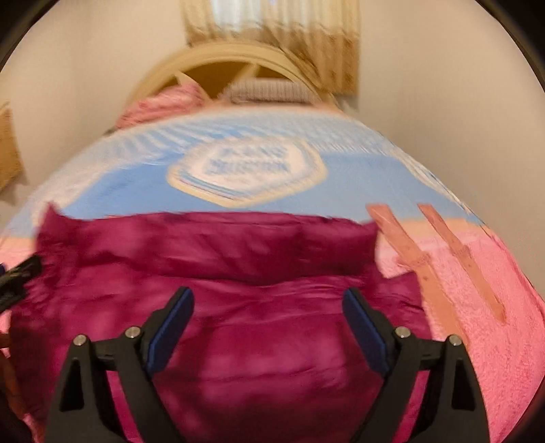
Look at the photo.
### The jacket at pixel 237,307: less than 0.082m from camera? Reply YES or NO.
NO

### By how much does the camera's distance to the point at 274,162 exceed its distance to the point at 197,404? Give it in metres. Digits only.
0.368

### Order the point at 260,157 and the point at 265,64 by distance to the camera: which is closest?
point at 260,157

